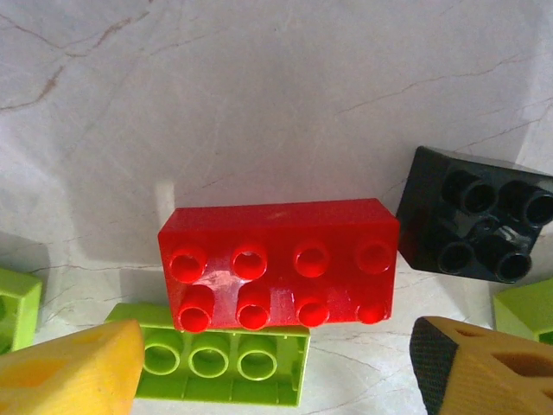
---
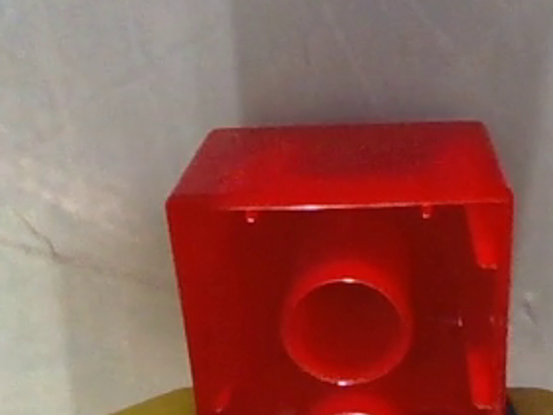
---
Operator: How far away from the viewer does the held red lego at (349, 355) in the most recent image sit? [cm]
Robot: 7.7
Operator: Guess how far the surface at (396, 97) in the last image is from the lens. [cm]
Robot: 9.1
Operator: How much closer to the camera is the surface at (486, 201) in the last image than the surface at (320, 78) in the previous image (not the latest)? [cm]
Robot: 2.3
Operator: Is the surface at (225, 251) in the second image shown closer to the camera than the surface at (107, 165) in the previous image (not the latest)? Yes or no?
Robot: yes
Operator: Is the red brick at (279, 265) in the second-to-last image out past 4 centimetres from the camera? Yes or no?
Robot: yes
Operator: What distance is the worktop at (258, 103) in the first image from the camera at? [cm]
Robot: 9.6
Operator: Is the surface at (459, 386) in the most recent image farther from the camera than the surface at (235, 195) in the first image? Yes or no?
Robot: no
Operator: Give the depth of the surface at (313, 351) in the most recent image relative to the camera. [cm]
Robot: 7.7
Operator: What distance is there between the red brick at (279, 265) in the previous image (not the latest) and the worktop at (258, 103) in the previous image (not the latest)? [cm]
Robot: 4.5
